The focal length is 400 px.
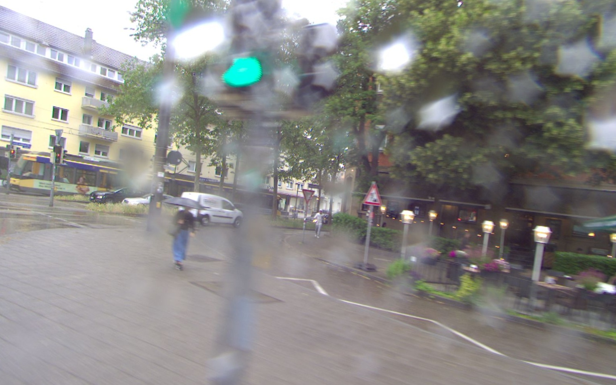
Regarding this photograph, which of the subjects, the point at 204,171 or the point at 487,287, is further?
the point at 204,171

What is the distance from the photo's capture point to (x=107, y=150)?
44.4 m

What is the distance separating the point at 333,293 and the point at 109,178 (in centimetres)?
3164

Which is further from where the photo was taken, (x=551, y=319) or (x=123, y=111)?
(x=123, y=111)

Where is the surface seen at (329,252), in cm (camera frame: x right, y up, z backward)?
(100, -270, -1856)

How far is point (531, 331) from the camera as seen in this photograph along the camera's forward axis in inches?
341

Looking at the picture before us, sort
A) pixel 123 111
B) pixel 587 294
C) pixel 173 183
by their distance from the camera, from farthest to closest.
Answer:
pixel 173 183 → pixel 123 111 → pixel 587 294

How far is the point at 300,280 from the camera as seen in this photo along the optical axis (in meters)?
9.91

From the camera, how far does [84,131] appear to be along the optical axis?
41339mm

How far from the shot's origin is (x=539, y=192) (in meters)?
20.6

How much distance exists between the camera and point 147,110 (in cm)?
2384

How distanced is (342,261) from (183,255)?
8053 millimetres

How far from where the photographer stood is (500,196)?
17.3m

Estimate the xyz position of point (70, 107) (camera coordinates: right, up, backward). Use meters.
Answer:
(-24.28, 8.30, -41.27)

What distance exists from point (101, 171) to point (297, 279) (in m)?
29.4

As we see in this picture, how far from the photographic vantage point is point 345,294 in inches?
357

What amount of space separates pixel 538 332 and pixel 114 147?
1795 inches

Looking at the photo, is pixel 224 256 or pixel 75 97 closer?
pixel 224 256

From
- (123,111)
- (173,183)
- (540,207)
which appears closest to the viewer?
(540,207)

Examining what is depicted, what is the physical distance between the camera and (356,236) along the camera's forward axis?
795 inches

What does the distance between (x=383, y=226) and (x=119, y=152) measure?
34.7m

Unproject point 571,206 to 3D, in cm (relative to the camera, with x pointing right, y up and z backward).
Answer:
(1249, -65, -1903)

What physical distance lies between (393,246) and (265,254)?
52.4 ft
